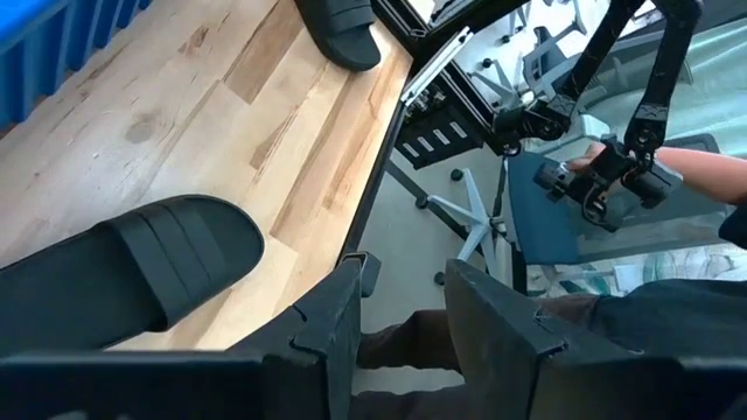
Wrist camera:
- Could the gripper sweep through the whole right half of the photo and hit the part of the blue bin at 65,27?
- no
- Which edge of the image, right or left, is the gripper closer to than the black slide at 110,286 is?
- right
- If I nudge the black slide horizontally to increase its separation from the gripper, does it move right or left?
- left
